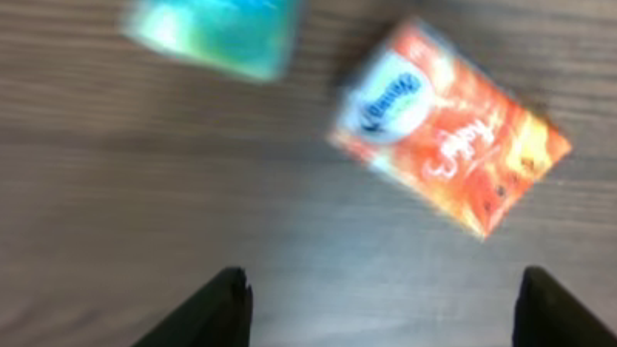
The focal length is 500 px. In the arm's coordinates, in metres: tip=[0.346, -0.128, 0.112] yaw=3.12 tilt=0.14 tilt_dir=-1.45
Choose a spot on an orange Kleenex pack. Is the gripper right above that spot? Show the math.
Orange Kleenex pack: pixel (438, 130)
Spot straight below the gripper: (365, 137)
Error right in the image: about 0.026 m
Error up in the image: about 0.005 m
Image right, in the arm's axes = (cos(yaw), sin(yaw)) = (cos(3.12), sin(3.12)) = (-1.000, 0.022)
Image up, in the arm's axes = (-sin(yaw), cos(yaw)) = (-0.022, -1.000)
Move = error right * image right + error up * image up = 0.026 * (-1.000, 0.022) + 0.005 * (-0.022, -1.000) = (-0.026, -0.004) m
Target = tip + move = (0.346, -0.128) + (-0.026, -0.004) = (0.320, -0.132) m
Length of the move = sqrt((-0.026)^2 + (-0.004)^2) = 0.026 m
Lined up (within 0.02 m)? 0.026 >= 0.02, so no
